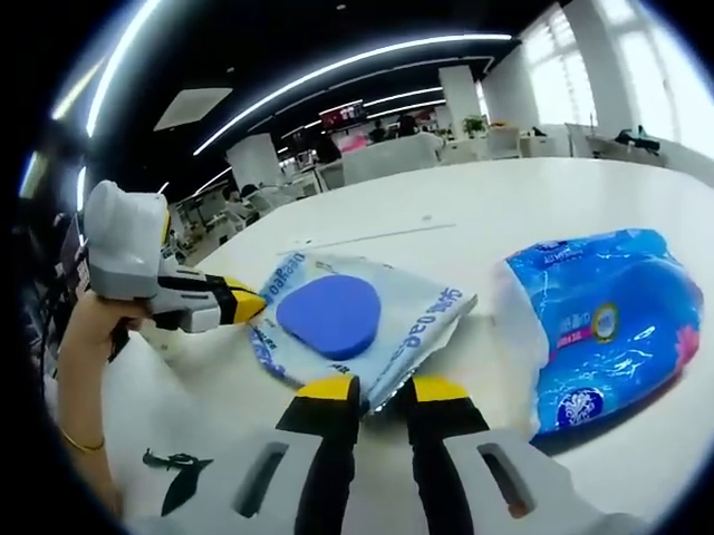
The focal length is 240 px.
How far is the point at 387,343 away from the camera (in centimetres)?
14.1

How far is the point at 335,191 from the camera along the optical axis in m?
0.913

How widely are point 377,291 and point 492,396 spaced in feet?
0.374

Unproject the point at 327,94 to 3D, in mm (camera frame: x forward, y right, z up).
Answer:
(4196, -1169, 4086)

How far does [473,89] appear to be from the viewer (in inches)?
157.91

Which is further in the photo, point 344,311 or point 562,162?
point 562,162

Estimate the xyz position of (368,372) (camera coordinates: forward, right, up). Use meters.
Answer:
(0.127, -0.006, -0.058)

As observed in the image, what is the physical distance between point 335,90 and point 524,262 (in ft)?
19.396

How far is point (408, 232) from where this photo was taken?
31.6 cm

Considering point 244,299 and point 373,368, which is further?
point 244,299

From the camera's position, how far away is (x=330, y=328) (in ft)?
0.542

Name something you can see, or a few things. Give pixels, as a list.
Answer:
- blue tissue package [604,329]

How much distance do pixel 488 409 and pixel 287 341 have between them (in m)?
0.152

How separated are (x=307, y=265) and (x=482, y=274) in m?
0.179

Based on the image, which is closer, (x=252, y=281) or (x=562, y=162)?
(x=252, y=281)

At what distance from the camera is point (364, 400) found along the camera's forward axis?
0.103 meters

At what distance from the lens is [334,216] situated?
514 millimetres

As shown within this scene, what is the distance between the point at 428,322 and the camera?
13.5cm
